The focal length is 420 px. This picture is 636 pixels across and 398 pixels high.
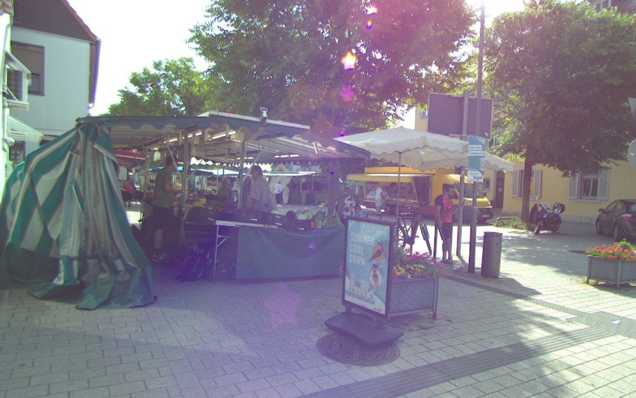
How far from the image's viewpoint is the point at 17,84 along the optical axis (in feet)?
28.2

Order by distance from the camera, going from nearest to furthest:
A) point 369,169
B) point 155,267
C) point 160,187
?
point 155,267 < point 160,187 < point 369,169

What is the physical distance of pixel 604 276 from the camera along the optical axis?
7.52 meters

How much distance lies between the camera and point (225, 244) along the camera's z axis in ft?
25.3

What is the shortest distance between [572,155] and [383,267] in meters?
16.6

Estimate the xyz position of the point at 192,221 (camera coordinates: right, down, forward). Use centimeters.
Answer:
(-225, 39, 757)

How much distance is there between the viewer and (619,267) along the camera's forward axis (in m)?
7.56

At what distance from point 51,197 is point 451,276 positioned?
6.25 meters

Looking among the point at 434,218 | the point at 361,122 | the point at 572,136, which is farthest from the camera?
the point at 572,136

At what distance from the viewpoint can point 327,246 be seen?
6.80 meters

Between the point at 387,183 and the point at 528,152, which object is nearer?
the point at 528,152

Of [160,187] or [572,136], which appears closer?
[160,187]

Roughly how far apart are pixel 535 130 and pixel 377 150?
12.9 metres

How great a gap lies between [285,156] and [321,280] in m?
3.85

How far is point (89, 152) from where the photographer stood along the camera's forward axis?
16.3 feet

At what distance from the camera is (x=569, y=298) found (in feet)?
20.5

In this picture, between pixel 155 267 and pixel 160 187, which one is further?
pixel 160 187

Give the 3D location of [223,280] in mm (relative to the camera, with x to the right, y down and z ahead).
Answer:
(-1409, 1154, 6268)

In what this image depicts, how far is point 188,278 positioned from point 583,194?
2408 cm

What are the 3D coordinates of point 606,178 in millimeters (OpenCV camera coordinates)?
(15189, -1028, 22207)

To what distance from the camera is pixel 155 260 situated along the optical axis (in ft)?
24.3

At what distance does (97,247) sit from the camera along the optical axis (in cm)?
513

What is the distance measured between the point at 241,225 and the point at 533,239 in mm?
12176
